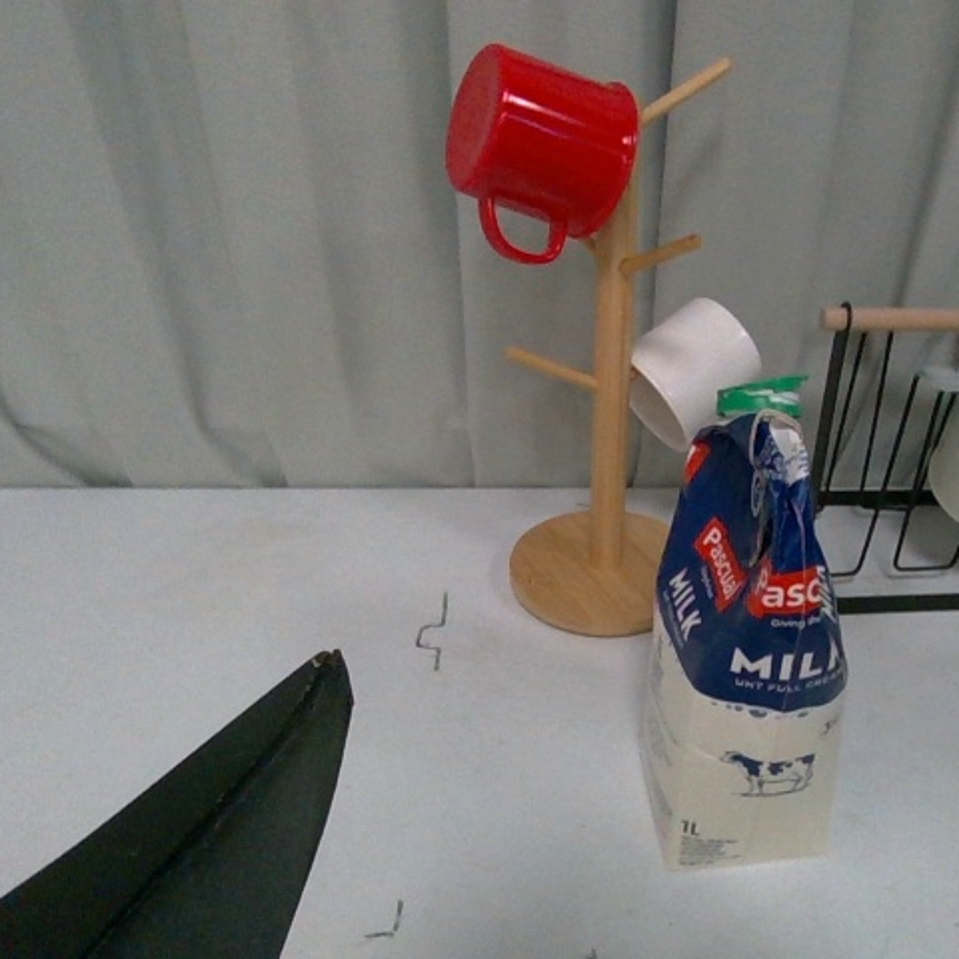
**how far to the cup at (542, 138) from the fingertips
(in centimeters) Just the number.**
30.7

